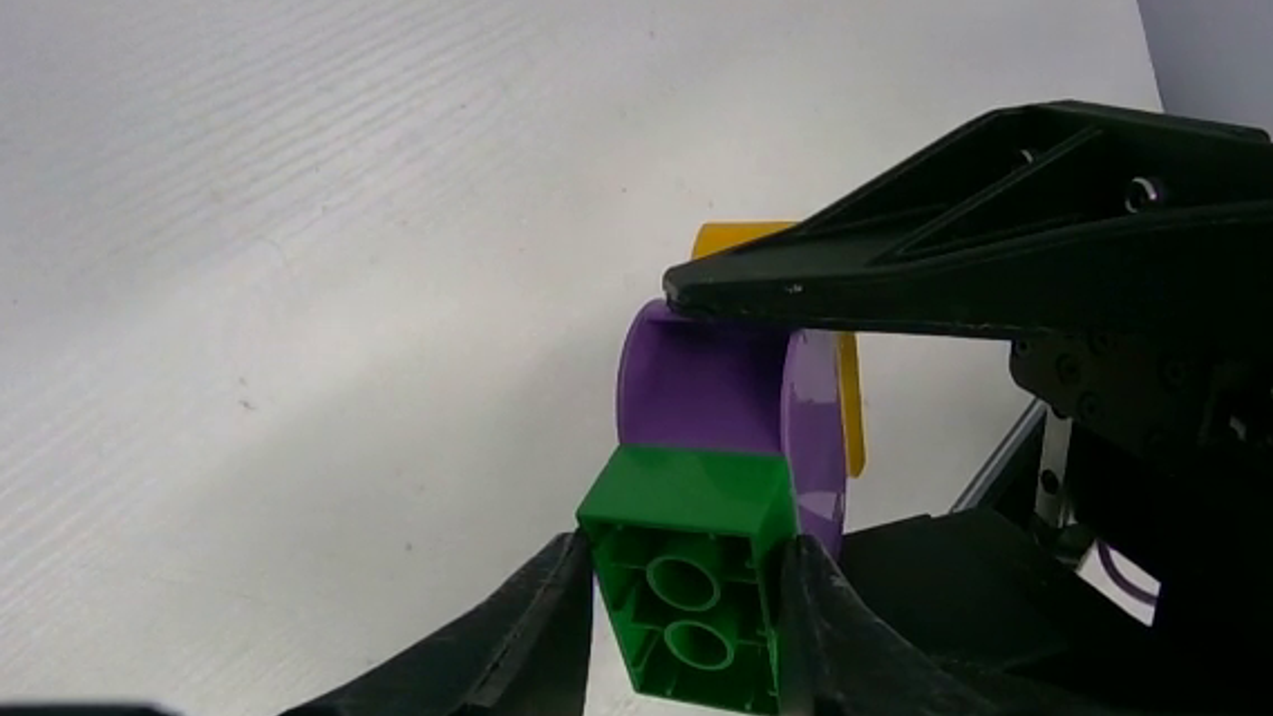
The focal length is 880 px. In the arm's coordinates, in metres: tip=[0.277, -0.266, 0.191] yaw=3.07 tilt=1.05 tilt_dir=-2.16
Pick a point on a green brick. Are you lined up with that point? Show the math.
Green brick: pixel (687, 531)
Where the gripper would land, going straight down: (342, 495)
Gap right in the picture: about -0.008 m (as if seen from straight overhead; perspective puts the point's pixel right of the landing spot)
Gap up in the picture: about 0.005 m (as if seen from straight overhead; perspective puts the point's pixel below the landing spot)
Picture right, in the arm's axes = (cos(yaw), sin(yaw)) = (cos(3.07), sin(3.07)) = (-0.997, 0.072)
Picture up, in the arm's axes = (-sin(yaw), cos(yaw)) = (-0.072, -0.997)
Move = gap right * picture right + gap up * picture up = -0.008 * (-0.997, 0.072) + 0.005 * (-0.072, -0.997) = (0.008, -0.006) m
Goal = tip + move = (0.277, -0.266) + (0.008, -0.006) = (0.285, -0.272) m
Length of the move = sqrt(0.008^2 + (-0.006)^2) = 0.010 m
Lined up (within 0.02 m)? 0.010 < 0.02, so yes
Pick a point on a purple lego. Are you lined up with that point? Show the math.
Purple lego: pixel (703, 385)
Where the gripper would land, going straight down: (342, 495)
Gap right in the picture: about 0.005 m
Gap up in the picture: about 0.028 m
Picture right, in the arm's axes = (cos(yaw), sin(yaw)) = (cos(3.07), sin(3.07)) = (-0.997, 0.072)
Picture up, in the arm's axes = (-sin(yaw), cos(yaw)) = (-0.072, -0.997)
Move = gap right * picture right + gap up * picture up = 0.005 * (-0.997, 0.072) + 0.028 * (-0.072, -0.997) = (-0.007, -0.028) m
Goal = tip + move = (0.277, -0.266) + (-0.007, -0.028) = (0.270, -0.294) m
Length of the move = sqrt((-0.007)^2 + (-0.028)^2) = 0.029 m
Lined up (within 0.02 m)? 0.029 >= 0.02, so no
